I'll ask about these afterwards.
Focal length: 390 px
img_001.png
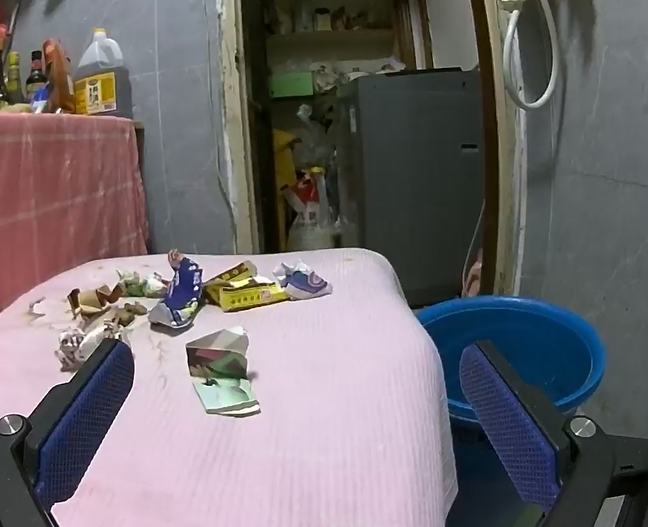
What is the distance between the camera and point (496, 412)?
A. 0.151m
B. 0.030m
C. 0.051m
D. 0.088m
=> D
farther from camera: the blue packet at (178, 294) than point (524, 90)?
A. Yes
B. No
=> B
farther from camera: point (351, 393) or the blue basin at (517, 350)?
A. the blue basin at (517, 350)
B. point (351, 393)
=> A
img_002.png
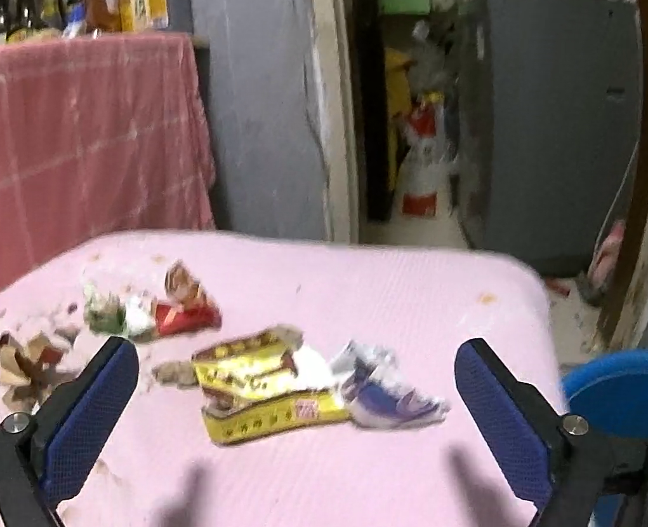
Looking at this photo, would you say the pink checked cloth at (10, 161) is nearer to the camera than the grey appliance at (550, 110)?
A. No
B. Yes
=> B
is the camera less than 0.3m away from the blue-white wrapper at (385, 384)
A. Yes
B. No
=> A
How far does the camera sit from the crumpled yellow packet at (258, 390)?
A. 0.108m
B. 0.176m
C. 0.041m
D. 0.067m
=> B
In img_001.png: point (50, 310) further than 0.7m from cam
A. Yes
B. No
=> B
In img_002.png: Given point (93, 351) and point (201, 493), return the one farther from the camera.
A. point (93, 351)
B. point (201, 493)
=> A
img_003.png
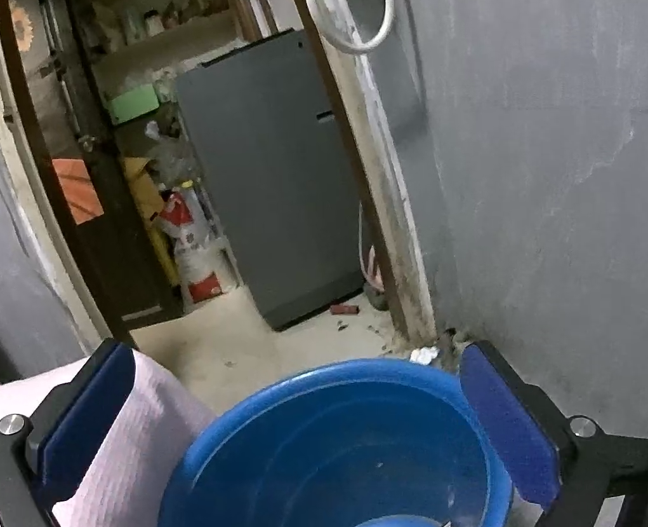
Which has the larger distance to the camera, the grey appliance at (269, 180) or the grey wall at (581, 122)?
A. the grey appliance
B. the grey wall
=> A
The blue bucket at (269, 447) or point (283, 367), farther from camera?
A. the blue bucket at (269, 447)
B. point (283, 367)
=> B
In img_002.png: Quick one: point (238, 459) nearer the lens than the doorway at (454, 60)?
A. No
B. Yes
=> B
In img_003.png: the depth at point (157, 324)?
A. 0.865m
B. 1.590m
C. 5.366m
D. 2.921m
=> B
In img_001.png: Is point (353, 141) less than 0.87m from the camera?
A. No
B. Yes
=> A
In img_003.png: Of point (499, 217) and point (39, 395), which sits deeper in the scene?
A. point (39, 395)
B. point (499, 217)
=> B
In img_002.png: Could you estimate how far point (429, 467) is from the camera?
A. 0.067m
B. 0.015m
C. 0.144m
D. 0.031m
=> C
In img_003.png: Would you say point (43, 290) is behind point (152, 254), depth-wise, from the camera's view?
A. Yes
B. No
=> B
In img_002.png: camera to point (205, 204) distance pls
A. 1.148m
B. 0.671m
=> B
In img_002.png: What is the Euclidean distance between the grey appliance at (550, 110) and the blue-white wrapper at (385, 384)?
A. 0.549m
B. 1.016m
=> B
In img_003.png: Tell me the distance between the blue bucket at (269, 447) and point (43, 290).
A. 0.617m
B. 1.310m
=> A
